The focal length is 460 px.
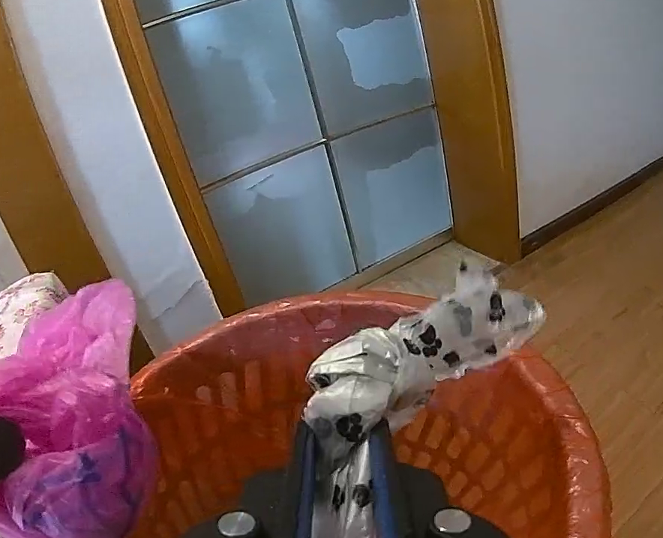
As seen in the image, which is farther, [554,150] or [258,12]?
[554,150]

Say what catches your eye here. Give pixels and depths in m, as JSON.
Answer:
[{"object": "orange basket", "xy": [491, 433], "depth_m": 0.246}, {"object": "knotted paw-print bag", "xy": [416, 350], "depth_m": 0.128}]

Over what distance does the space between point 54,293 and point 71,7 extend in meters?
0.649

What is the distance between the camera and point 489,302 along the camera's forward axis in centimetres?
15.6

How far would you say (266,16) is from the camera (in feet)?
3.878

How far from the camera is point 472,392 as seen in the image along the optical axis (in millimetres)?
252

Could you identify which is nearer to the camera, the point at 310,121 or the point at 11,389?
the point at 11,389

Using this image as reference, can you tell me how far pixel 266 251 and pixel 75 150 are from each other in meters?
0.736

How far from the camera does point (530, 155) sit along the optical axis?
145.9cm

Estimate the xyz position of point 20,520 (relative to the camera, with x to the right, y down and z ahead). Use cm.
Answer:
(-9.4, 7.1, 9.9)

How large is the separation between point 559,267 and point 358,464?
1.619 m

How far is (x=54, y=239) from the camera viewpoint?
2.759ft

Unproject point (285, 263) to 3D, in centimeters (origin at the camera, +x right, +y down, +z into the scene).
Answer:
(-15.0, -1.9, 150.2)

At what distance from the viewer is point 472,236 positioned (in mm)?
1699

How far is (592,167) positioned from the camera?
1.669 meters

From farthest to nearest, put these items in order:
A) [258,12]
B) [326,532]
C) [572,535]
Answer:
[258,12]
[572,535]
[326,532]

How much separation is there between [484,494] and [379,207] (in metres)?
1.380

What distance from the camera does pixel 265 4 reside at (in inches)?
45.92
